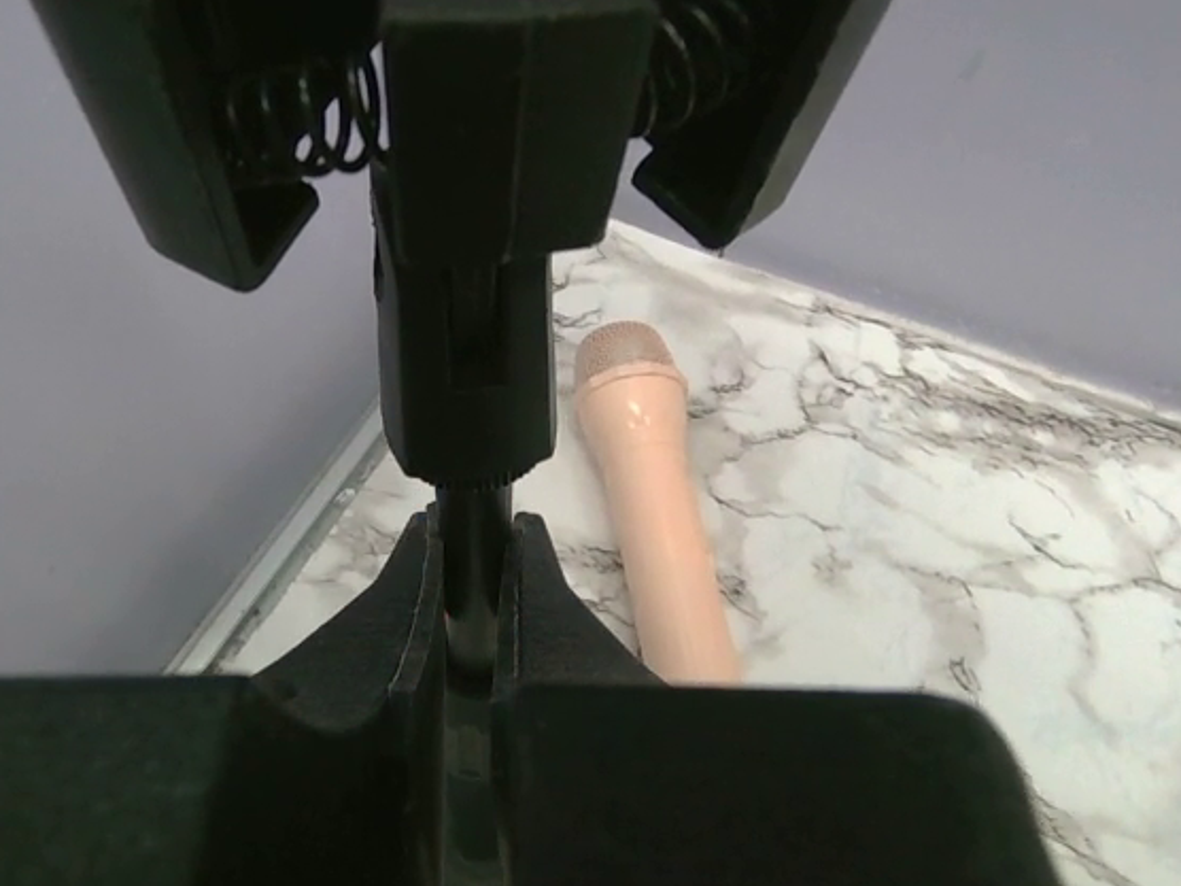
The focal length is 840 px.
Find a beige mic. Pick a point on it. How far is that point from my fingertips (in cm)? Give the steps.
Where the fingertips would meet: pixel (483, 534), depth: about 14.9 cm
Beige mic: pixel (629, 385), depth: about 34.0 cm
Forward = object depth - fingertip depth = 34.0 - 14.9 = 19.1 cm
Right of the fingertips: about 5.1 cm
Down from the fingertips: about -3.6 cm
Distance = sqrt(forward^2 + right^2 + down^2) = sqrt(19.1^2 + 5.1^2 + (-3.6)^2) = 20.1 cm
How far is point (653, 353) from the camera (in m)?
0.349
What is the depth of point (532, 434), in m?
0.100
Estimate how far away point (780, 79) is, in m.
0.075
